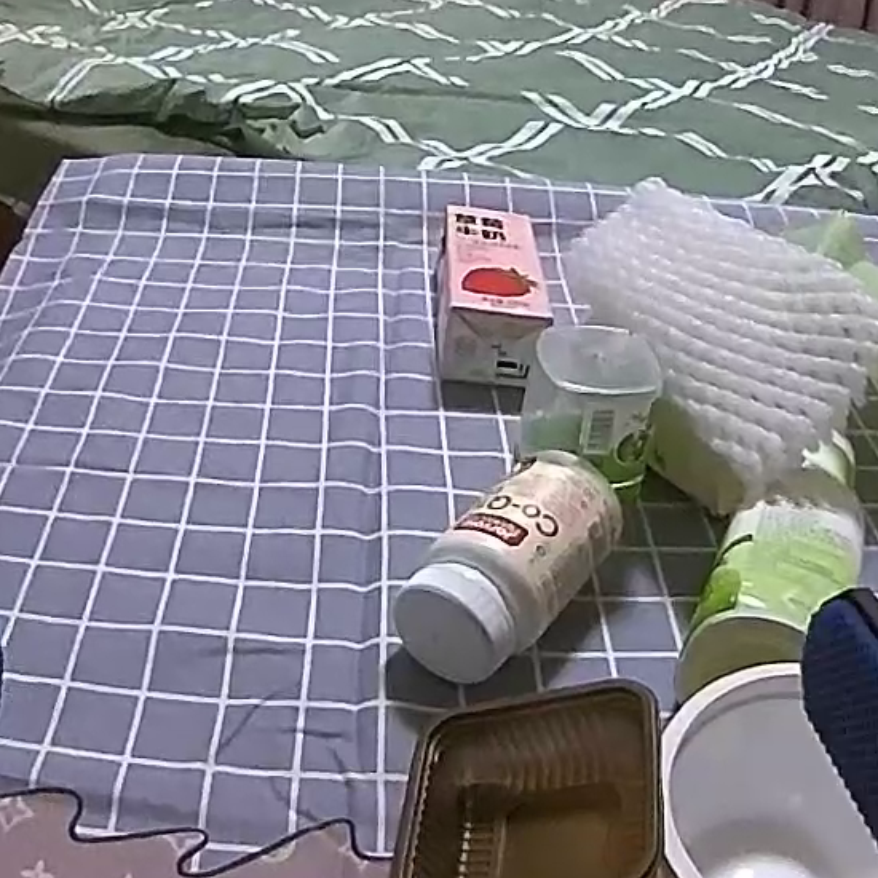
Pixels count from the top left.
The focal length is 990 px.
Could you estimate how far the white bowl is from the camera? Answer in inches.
9.7 inches

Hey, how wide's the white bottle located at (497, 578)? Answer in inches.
1.8 inches

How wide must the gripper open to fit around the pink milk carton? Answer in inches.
2.0 inches

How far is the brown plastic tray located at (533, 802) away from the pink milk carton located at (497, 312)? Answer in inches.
9.4 inches

